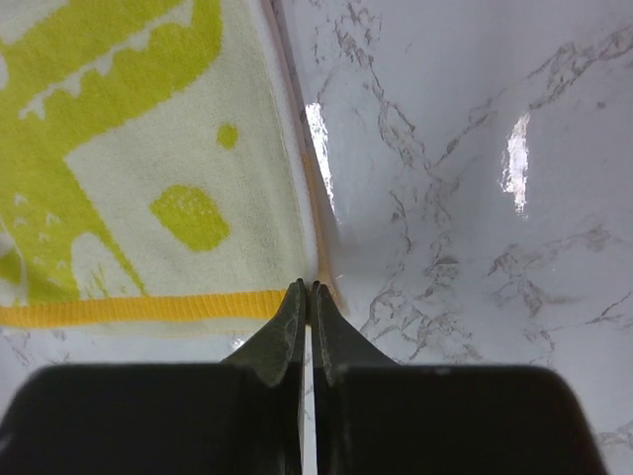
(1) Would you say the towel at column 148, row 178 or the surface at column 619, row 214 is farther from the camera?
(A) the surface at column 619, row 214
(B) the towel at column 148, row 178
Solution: B
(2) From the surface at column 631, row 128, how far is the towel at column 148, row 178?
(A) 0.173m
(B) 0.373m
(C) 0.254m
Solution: A
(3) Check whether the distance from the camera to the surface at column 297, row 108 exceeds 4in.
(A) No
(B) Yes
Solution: B
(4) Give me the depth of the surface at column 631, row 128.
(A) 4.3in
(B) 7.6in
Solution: A
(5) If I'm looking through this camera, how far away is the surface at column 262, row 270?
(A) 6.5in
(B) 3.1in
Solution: A
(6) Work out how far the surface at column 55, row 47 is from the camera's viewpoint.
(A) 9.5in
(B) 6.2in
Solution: B
